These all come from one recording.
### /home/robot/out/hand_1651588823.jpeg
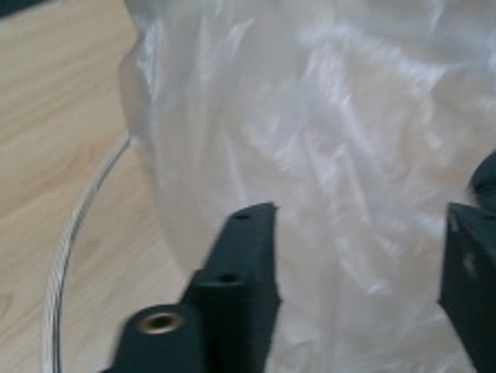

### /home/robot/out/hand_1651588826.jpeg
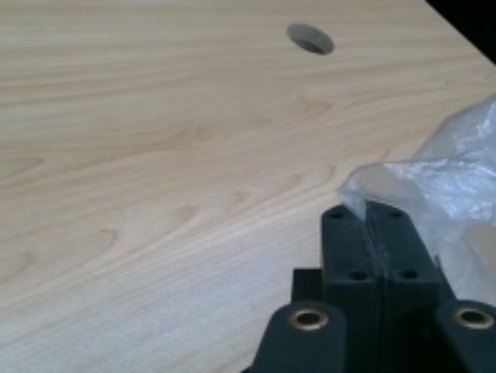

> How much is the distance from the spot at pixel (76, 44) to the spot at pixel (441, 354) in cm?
Straight-line distance, the spot at pixel (76, 44) to the spot at pixel (441, 354): 36.5cm.
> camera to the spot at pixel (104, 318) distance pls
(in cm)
The range from the camera to the spot at pixel (104, 318) is 24.2cm.
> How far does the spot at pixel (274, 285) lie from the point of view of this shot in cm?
The distance from the camera to the spot at pixel (274, 285) is 28.0cm.
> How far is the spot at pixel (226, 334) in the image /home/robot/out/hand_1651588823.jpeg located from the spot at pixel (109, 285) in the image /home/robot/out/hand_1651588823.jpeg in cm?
The direct distance between the spot at pixel (226, 334) in the image /home/robot/out/hand_1651588823.jpeg and the spot at pixel (109, 285) in the image /home/robot/out/hand_1651588823.jpeg works out to 21.1cm.
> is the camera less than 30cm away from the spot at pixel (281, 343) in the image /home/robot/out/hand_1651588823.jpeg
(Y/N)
Y
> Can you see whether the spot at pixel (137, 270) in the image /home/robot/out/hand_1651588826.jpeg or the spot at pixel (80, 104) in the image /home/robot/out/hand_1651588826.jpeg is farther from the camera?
Comparing the spot at pixel (137, 270) in the image /home/robot/out/hand_1651588826.jpeg with the spot at pixel (80, 104) in the image /home/robot/out/hand_1651588826.jpeg, the object at greater depth is the spot at pixel (80, 104) in the image /home/robot/out/hand_1651588826.jpeg.
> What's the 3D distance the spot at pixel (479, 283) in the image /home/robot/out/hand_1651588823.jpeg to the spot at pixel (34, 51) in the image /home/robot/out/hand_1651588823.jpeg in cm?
The actual distance between the spot at pixel (479, 283) in the image /home/robot/out/hand_1651588823.jpeg and the spot at pixel (34, 51) in the image /home/robot/out/hand_1651588823.jpeg is close to 40.2cm.
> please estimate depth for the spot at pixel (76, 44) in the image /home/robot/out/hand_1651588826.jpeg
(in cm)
Looking through the camera, the spot at pixel (76, 44) in the image /home/robot/out/hand_1651588826.jpeg is about 37.3cm away.
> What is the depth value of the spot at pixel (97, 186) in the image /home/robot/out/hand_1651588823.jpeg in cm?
The camera is separated from the spot at pixel (97, 186) in the image /home/robot/out/hand_1651588823.jpeg by 31.6cm.
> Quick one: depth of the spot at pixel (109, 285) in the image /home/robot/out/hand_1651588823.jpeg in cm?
Along the camera's viewing axis, the spot at pixel (109, 285) in the image /home/robot/out/hand_1651588823.jpeg is 27.2cm out.
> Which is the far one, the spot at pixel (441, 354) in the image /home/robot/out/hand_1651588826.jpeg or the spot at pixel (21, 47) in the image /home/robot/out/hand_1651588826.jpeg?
As for the spot at pixel (441, 354) in the image /home/robot/out/hand_1651588826.jpeg and the spot at pixel (21, 47) in the image /home/robot/out/hand_1651588826.jpeg, the farther away is the spot at pixel (21, 47) in the image /home/robot/out/hand_1651588826.jpeg.
